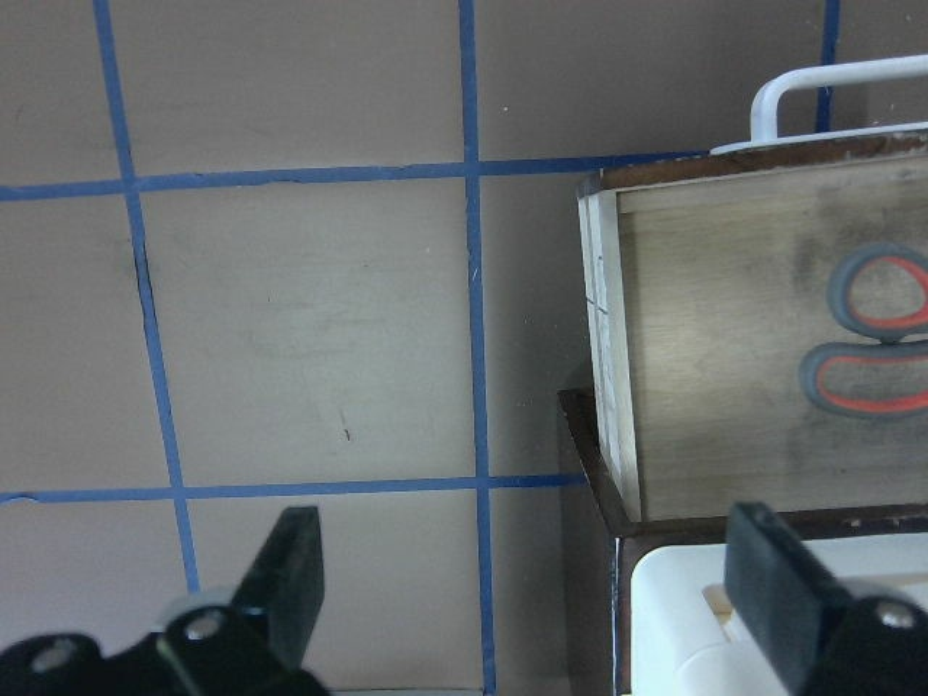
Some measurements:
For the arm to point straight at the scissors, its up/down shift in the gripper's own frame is 0.004 metres up.
